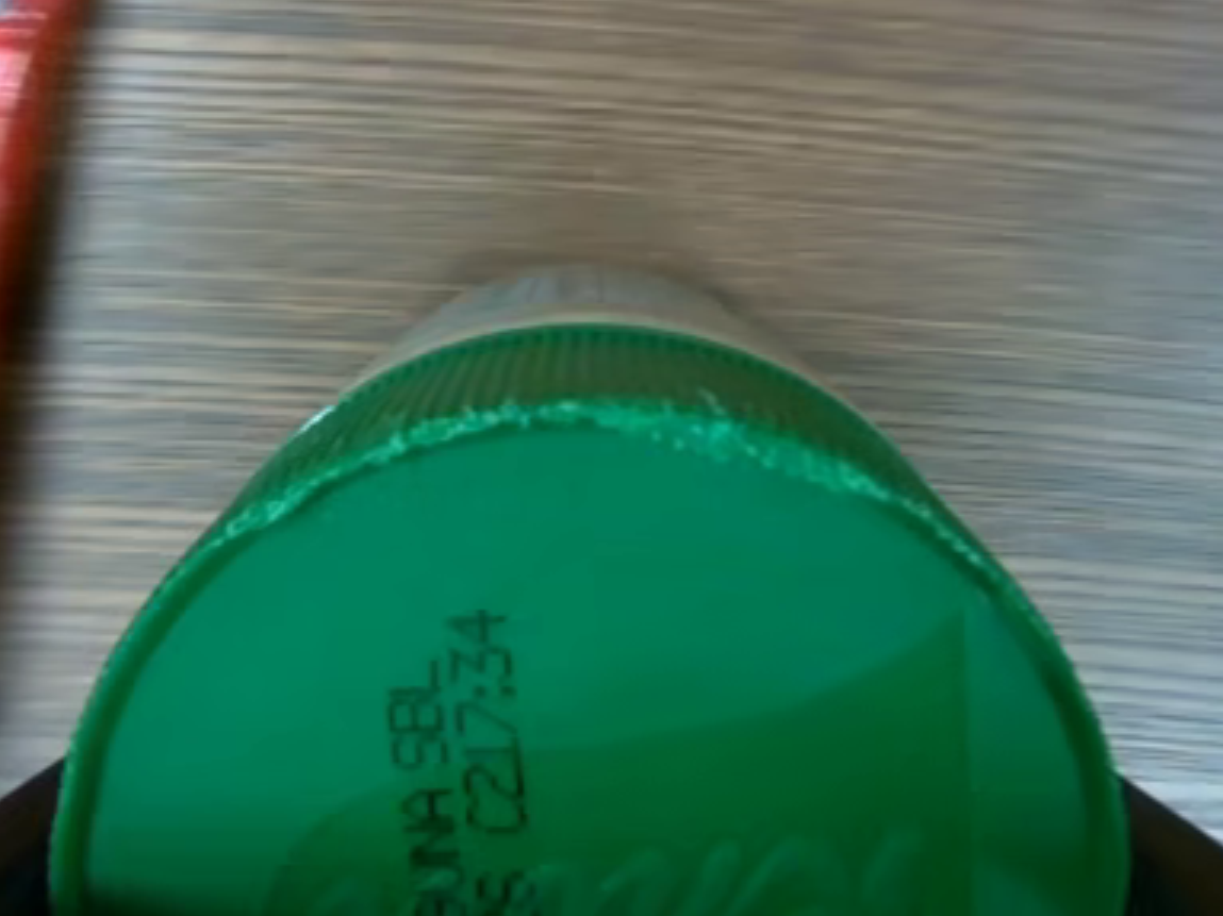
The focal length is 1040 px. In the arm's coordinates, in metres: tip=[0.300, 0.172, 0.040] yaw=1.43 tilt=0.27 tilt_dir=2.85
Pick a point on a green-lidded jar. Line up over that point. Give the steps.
Green-lidded jar: at (589, 671)
Where the gripper would land: (569, 551)
Offset right in the image ≈ -0.001 m
Offset up in the image ≈ 0.023 m, after correcting for the viewing angle (in raw pixels, the point is below the landing spot)
Image right, in the arm's axes = (cos(yaw), sin(yaw)) = (cos(1.43), sin(1.43)) = (0.140, 0.990)
Image up, in the arm's axes = (-sin(yaw), cos(yaw)) = (-0.990, 0.140)
Move = offset right · image right + offset up · image up = -0.001 · (0.140, 0.990) + 0.023 · (-0.990, 0.140) = (-0.023, 0.002) m
Target = tip + move = (0.300, 0.172) + (-0.023, 0.002) = (0.277, 0.174) m
Distance to move = √((-0.023)² + 0.002²) = 0.023 m
Lined up before moving (within 0.02 m)? 0.023 ≥ 0.02, so no
